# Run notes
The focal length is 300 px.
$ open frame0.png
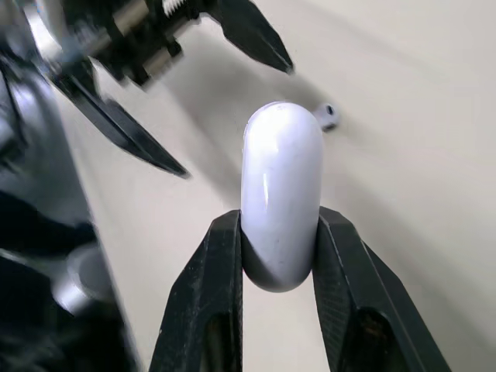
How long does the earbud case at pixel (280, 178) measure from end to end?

It's 1.9 inches long.

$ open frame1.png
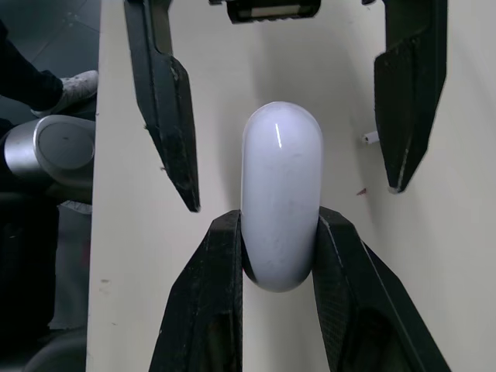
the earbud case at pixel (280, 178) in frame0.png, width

About 0.8 inches across.

